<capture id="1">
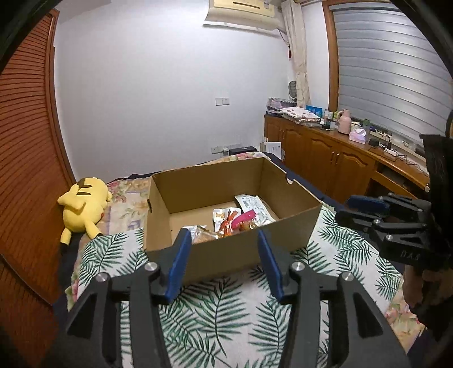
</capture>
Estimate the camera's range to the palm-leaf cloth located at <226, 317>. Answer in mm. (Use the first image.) 229
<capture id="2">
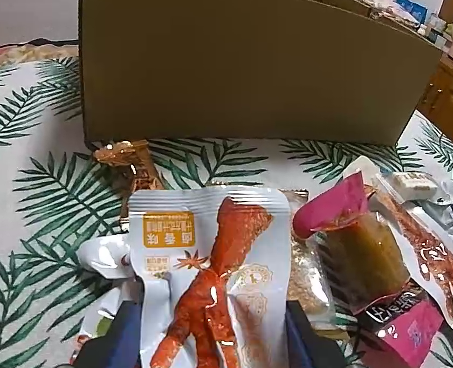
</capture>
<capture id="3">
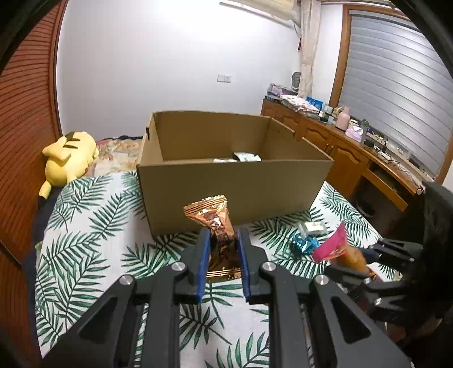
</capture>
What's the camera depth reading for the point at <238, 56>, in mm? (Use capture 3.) 1593
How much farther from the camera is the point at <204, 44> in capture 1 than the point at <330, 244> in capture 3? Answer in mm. 1279
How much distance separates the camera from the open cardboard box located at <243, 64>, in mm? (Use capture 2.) 224
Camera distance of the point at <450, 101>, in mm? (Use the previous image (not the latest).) 1215
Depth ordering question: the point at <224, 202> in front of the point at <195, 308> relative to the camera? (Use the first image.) No.
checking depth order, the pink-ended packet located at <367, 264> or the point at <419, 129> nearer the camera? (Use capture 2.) pink-ended packet located at <367, 264>
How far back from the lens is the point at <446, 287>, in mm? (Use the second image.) 173
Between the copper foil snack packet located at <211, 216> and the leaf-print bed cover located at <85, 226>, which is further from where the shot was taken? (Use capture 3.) leaf-print bed cover
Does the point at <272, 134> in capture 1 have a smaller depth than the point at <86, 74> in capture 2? No.
